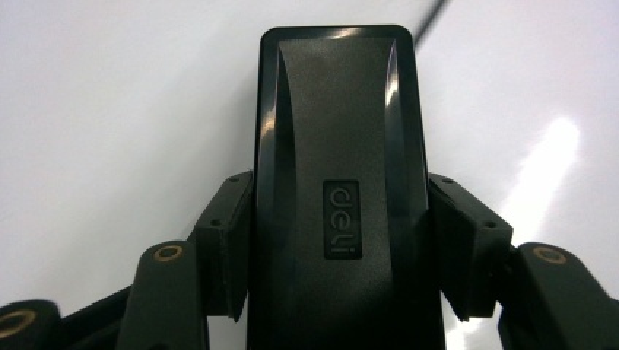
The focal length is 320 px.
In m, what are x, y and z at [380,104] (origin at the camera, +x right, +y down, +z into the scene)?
(0.020, -0.020, 0.089)

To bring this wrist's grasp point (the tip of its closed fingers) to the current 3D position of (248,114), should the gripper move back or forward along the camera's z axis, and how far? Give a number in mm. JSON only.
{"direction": "forward", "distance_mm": 23}

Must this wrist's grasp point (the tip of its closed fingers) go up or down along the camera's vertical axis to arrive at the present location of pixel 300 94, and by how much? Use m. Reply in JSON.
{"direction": "up", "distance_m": 0.031}

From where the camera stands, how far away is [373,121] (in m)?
0.09

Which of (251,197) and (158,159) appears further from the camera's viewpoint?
(158,159)

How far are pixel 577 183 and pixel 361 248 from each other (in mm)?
96

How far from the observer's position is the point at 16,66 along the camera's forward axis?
15.2 cm

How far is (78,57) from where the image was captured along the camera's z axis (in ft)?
0.49

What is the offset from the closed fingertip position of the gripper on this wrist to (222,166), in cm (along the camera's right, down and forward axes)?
(-4.6, -1.1, 1.8)

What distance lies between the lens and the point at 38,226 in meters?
0.13

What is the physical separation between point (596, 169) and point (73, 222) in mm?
206

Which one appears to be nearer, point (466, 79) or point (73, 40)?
point (466, 79)

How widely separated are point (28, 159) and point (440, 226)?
169 millimetres

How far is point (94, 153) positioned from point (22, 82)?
0.06 m

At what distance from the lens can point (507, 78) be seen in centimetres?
12.8

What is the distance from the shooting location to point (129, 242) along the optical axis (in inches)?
4.97

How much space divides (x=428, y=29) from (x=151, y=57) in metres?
0.13

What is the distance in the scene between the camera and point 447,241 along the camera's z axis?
0.07 m

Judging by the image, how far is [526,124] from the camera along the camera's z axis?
123 mm

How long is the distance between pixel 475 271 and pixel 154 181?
0.396 feet

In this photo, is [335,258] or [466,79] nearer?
[335,258]

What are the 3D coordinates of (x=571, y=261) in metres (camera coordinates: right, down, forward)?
(0.051, 0.017, 0.061)

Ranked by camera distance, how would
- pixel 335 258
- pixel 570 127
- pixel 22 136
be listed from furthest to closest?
pixel 22 136 → pixel 570 127 → pixel 335 258

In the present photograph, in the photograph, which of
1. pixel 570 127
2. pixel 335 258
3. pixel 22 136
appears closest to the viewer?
pixel 335 258

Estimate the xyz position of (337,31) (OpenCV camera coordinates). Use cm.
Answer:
(0.8, -4.3, 9.5)

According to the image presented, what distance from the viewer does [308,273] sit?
0.247 ft

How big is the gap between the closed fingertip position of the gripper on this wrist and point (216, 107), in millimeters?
67
